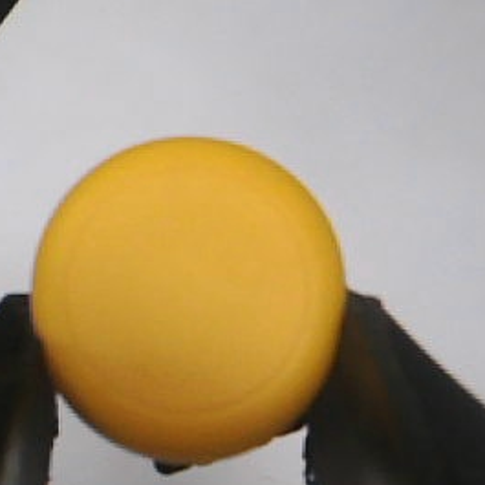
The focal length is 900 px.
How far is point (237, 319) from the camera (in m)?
0.108
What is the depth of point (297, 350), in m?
0.107
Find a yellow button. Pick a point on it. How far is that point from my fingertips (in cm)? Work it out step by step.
Where the fingertips would meet: at (181, 407), depth ≈ 11.6 cm
Yellow button: at (189, 280), depth ≈ 11.0 cm
Ahead = object depth - fingertip depth = 11.0 - 11.6 = -0.6 cm
Right of the fingertips ≈ 0.1 cm
Down from the fingertips ≈ -1.7 cm
Straight-line distance = sqrt(ahead^2 + right^2 + down^2) = sqrt((-0.6)^2 + 0.1^2 + (-1.7)^2) = 1.8 cm
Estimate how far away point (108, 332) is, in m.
0.108
